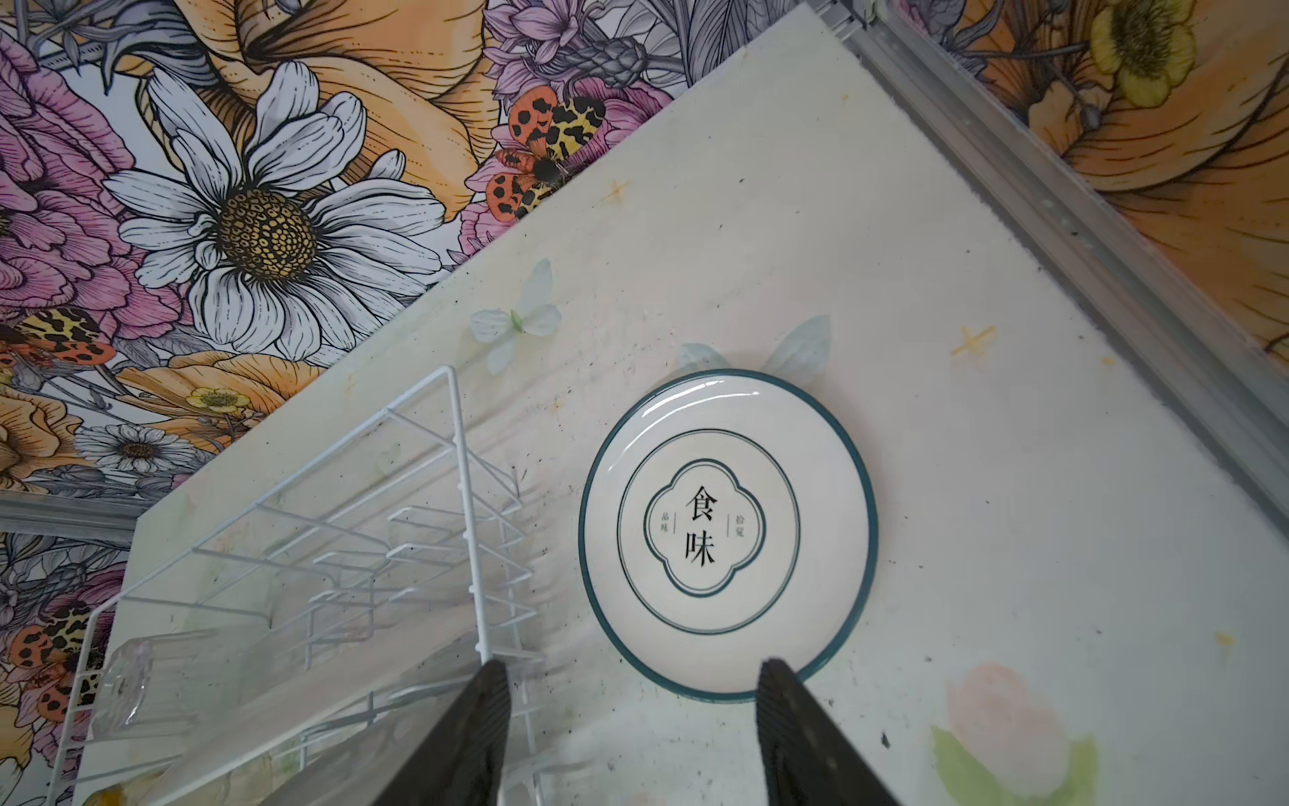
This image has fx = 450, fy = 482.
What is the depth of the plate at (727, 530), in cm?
26.4
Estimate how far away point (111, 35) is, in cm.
30.9
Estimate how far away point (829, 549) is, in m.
0.23
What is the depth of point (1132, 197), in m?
0.26
